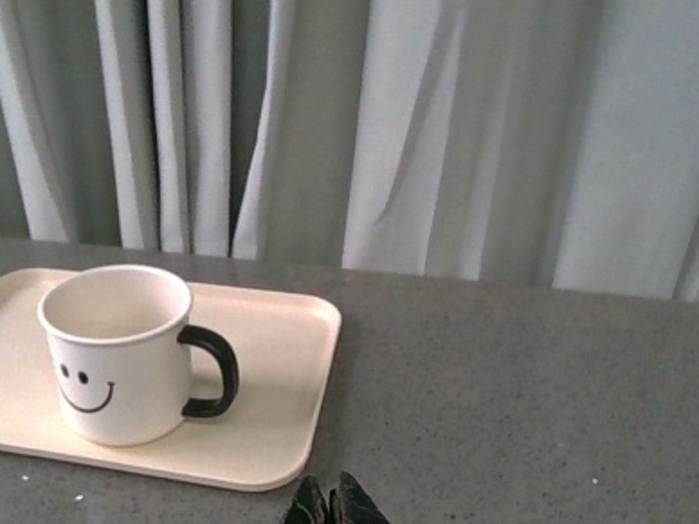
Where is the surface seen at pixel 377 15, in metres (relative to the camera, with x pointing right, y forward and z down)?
(0.019, 0.559, -0.183)

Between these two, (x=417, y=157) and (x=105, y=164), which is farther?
(x=105, y=164)

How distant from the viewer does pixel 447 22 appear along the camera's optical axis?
1.774 feet

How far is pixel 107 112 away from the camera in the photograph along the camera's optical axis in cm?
65.9

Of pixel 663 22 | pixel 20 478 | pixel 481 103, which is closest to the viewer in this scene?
pixel 20 478

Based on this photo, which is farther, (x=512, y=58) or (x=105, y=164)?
(x=105, y=164)

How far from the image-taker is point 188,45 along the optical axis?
23.69 inches

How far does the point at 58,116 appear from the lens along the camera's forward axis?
666 millimetres

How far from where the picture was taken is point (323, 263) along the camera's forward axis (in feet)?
2.298

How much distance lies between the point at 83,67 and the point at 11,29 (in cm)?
6.8

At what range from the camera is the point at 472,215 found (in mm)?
644

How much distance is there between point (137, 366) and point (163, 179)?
293 millimetres

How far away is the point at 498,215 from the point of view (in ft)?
2.121

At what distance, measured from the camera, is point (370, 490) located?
0.425 meters

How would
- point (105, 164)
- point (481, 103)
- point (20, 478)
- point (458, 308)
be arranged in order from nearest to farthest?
point (20, 478) → point (481, 103) → point (458, 308) → point (105, 164)

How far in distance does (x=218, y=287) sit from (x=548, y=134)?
301 millimetres

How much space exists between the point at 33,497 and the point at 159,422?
0.088 m

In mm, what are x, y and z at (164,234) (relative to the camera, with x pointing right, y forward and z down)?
(-181, 695, -27)

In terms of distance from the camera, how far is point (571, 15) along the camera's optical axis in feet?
1.887

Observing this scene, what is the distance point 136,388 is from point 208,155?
0.919 feet

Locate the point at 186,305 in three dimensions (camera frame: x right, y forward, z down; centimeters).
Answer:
(-10.0, 43.4, 2.7)

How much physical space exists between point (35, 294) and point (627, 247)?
0.513 metres
